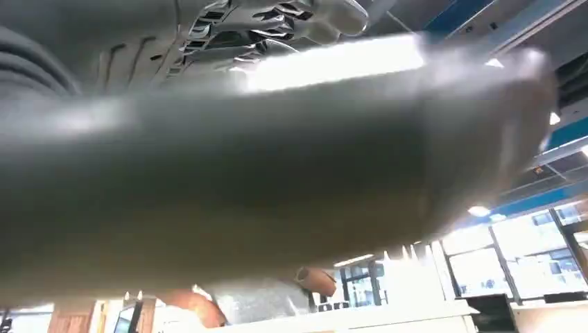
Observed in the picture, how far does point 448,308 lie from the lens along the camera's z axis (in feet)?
1.110

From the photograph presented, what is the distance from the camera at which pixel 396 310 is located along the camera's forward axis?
30.1cm

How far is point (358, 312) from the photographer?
0.282 meters
